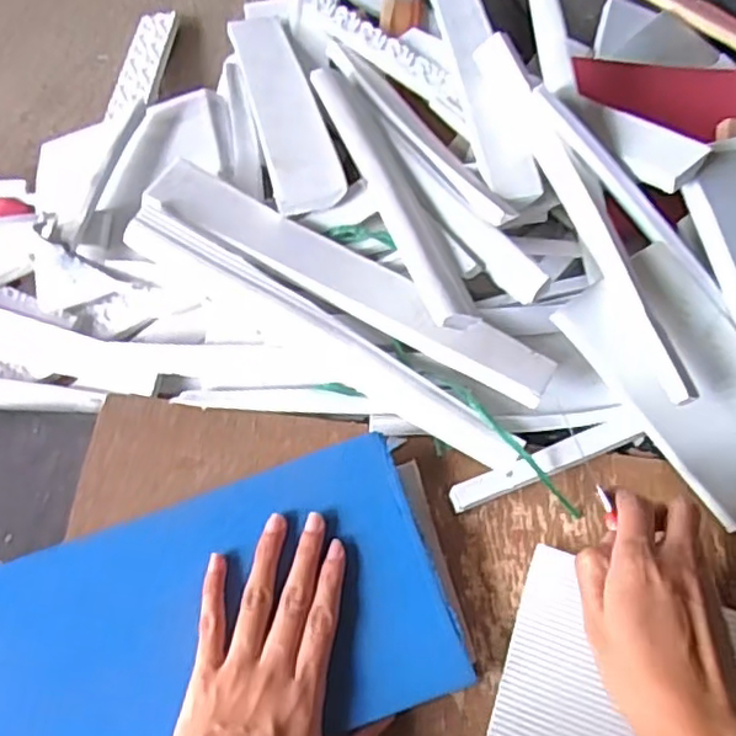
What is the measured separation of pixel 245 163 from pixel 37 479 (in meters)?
0.26

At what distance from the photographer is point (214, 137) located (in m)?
0.56

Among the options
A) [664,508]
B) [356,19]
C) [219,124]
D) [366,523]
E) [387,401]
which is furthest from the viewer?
[356,19]

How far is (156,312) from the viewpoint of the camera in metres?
0.52

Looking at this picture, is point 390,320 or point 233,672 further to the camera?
point 390,320

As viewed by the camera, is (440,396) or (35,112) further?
(35,112)

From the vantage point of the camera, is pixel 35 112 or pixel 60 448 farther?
pixel 35 112

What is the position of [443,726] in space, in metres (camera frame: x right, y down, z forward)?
(0.042, 0.201, 0.410)

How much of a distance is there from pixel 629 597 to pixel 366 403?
0.20 meters

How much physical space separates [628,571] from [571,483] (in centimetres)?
11.7

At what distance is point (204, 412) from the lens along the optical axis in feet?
1.60

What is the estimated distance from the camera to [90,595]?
43.3 cm

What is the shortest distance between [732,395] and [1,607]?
45.0cm

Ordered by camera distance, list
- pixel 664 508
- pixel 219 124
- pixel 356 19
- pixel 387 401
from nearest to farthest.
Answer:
pixel 664 508, pixel 387 401, pixel 219 124, pixel 356 19

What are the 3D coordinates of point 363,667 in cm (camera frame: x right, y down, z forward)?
(-0.2, 16.4, 40.2)

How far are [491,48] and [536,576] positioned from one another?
0.36 m

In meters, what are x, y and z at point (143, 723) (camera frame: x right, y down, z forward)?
(-0.126, 0.199, 0.410)

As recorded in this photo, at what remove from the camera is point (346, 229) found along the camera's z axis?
1.609 feet

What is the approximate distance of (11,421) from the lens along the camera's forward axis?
499mm

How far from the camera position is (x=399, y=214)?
460 millimetres

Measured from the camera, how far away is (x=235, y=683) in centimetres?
38.2

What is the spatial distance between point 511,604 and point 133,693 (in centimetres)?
22.3

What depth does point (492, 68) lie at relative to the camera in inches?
20.30
